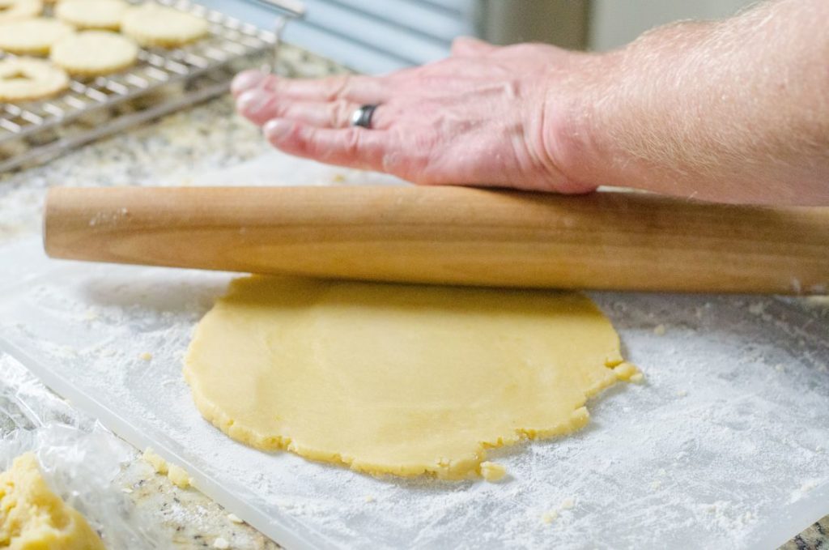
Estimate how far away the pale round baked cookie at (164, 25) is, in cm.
121.2
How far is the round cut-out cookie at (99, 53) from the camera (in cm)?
118.2
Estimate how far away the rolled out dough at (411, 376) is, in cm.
95.4
